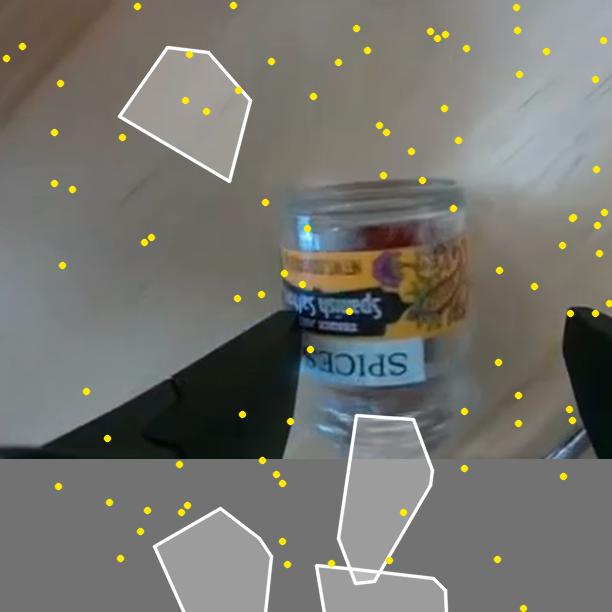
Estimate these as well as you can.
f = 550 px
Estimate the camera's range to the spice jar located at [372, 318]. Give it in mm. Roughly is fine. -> 101 mm
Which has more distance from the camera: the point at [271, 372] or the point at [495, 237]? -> the point at [495, 237]
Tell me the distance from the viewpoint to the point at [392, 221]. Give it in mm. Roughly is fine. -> 100 mm
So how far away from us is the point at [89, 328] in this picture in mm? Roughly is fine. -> 153 mm
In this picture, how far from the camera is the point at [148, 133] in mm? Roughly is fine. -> 142 mm
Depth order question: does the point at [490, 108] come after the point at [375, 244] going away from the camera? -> yes
